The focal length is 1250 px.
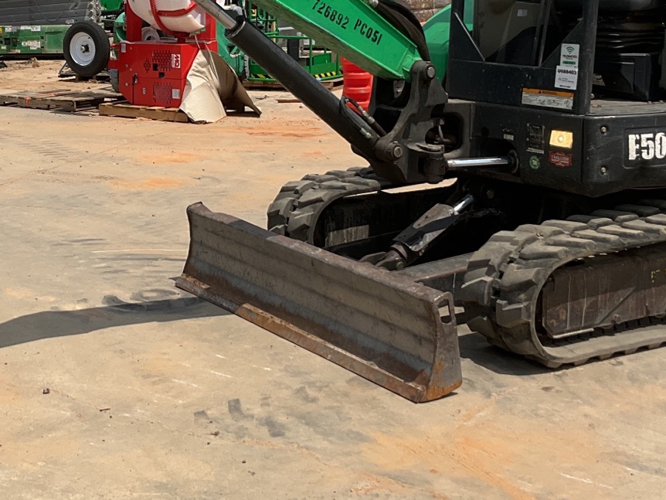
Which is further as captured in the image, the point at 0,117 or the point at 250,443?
the point at 0,117

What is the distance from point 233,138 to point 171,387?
834cm

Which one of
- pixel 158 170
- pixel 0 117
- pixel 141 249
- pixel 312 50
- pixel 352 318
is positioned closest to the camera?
pixel 352 318

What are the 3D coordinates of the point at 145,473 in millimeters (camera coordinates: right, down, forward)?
(-765, 905, 5132)

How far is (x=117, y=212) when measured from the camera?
1018 cm

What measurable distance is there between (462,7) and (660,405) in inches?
103

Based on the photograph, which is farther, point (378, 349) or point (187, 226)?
point (187, 226)

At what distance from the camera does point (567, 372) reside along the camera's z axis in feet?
21.4

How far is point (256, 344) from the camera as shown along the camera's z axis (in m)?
6.80

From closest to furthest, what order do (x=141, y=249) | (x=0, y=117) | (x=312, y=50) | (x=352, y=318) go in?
(x=352, y=318) < (x=141, y=249) < (x=0, y=117) < (x=312, y=50)

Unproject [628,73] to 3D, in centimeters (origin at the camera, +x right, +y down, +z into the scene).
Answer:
(165, -100, 707)

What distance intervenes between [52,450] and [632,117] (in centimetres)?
343

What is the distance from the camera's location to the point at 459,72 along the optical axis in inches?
288

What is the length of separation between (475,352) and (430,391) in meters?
0.86

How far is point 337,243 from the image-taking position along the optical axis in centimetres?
770

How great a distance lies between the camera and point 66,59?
1974cm

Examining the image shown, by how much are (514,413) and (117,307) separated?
261 cm

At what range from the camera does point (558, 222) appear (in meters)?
6.62

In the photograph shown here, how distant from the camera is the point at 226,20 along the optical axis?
607 cm

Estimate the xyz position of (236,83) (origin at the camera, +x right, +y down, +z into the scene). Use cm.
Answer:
(-125, -218, 1611)

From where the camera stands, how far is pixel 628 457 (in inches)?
216

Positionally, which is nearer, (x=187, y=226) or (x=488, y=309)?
(x=488, y=309)

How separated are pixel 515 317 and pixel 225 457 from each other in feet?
5.50
